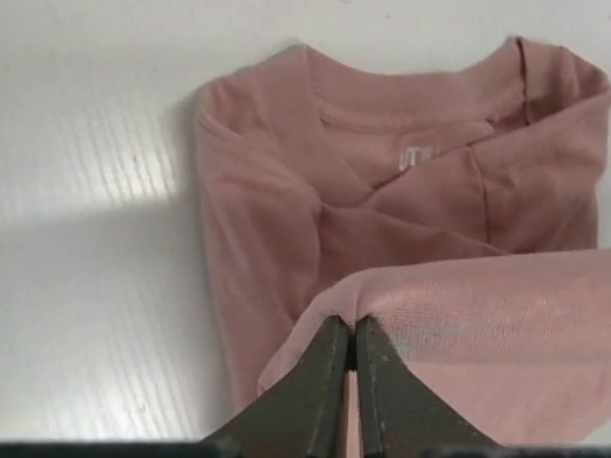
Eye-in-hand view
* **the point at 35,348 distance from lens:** 25.9 centimetres
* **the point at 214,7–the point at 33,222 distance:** 11.4 centimetres
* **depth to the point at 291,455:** 6.9 centimetres
